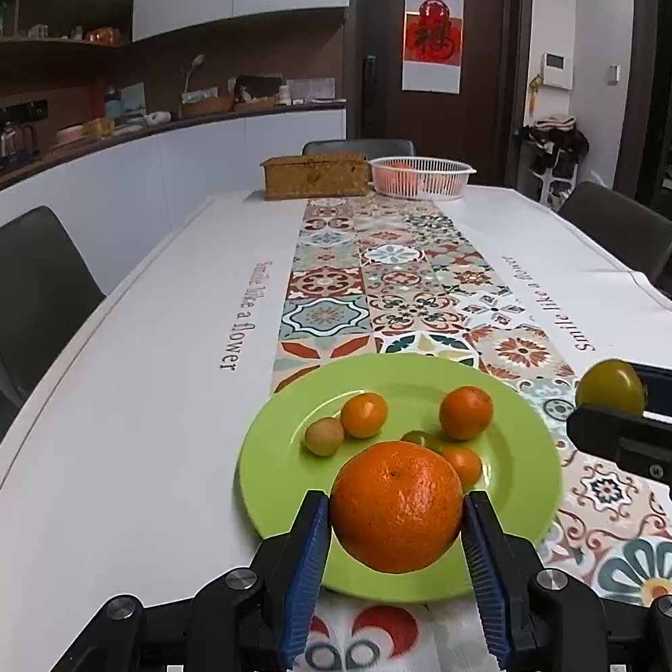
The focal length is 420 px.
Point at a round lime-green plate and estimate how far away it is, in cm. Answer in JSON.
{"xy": [522, 478], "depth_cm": 26.9}
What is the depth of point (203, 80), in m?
1.475
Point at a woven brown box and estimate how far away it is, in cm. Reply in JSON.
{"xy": [316, 176], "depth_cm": 88.2}
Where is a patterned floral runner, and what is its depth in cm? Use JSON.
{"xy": [387, 276], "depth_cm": 54.4}
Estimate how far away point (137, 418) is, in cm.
32.0
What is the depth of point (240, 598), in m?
0.071
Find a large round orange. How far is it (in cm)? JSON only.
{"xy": [398, 496], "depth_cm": 10.9}
